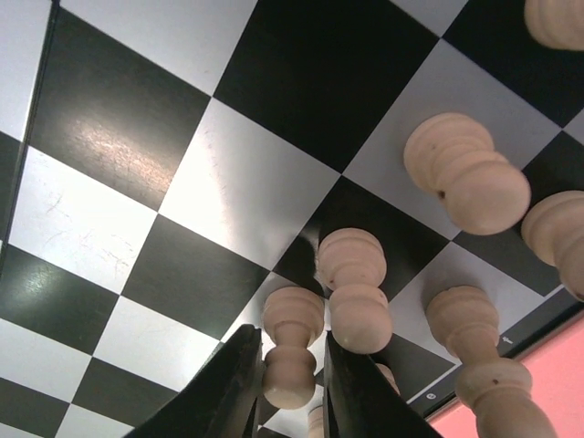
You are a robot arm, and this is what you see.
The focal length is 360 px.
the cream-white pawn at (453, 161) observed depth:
6 cm
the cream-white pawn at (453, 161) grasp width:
1 cm
